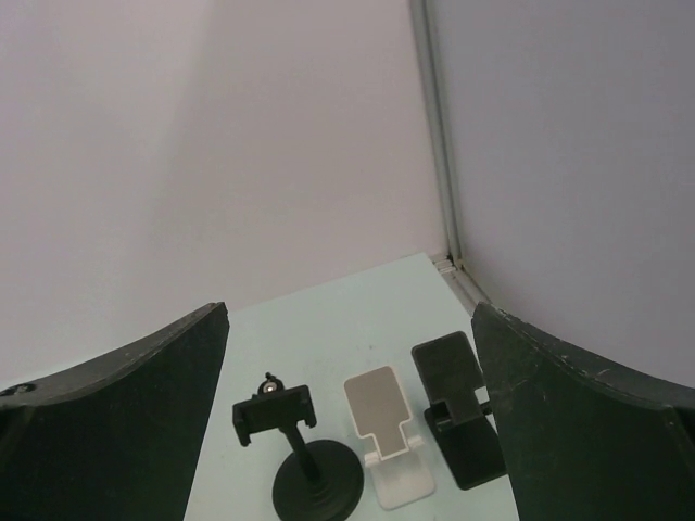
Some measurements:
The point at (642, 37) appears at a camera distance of 12.6 inches.
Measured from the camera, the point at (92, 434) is 2.9 inches away.
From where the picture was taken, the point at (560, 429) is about 3.4 inches away.
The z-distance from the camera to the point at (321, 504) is 19.1 inches.
